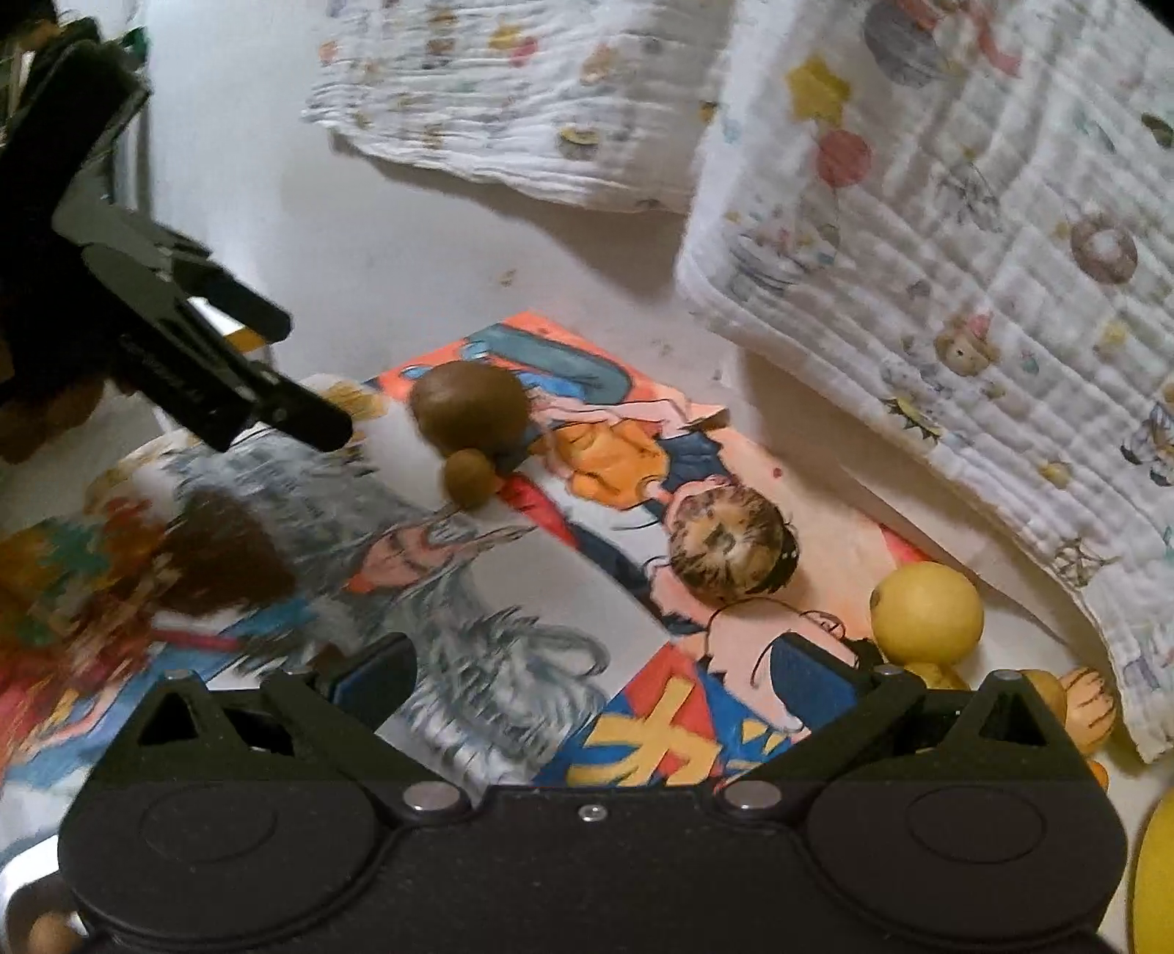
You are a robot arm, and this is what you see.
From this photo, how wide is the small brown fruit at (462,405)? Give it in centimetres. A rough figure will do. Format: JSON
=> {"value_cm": 6}
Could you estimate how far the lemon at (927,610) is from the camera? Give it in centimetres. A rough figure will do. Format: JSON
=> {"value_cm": 22}
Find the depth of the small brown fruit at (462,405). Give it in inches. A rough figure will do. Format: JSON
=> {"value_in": 10}
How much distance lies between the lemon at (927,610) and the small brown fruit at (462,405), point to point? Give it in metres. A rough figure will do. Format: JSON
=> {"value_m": 0.24}
